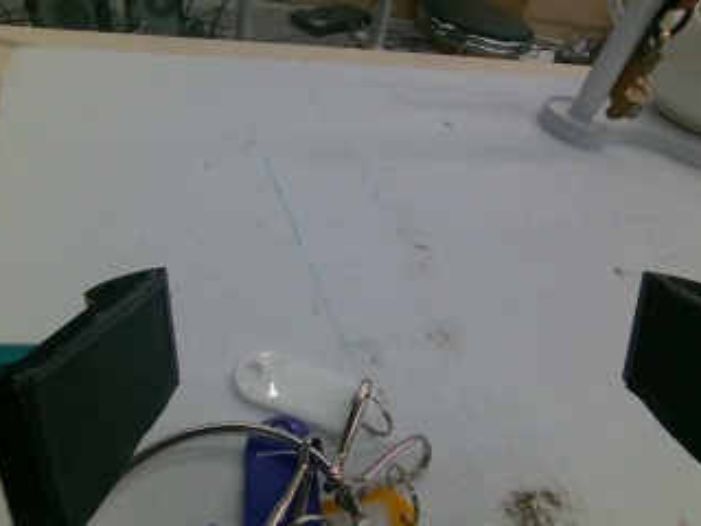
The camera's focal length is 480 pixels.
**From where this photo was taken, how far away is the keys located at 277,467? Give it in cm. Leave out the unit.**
14.7

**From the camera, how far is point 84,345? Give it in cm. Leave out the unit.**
6.1

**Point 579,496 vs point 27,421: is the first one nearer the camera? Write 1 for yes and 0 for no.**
0

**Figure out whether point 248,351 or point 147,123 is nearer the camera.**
point 248,351

